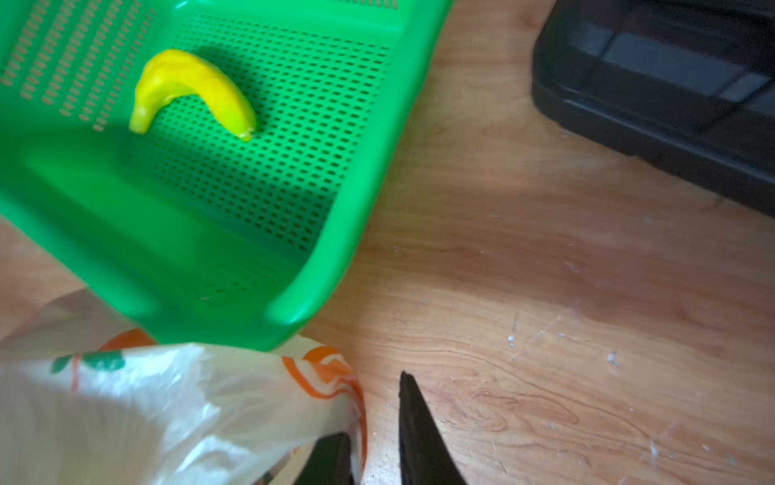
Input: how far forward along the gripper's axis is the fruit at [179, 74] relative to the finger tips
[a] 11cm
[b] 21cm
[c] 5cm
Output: b
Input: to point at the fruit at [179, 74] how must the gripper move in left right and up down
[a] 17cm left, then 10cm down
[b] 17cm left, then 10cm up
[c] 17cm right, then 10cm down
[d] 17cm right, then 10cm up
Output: b
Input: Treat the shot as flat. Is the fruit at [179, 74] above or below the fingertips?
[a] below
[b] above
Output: b
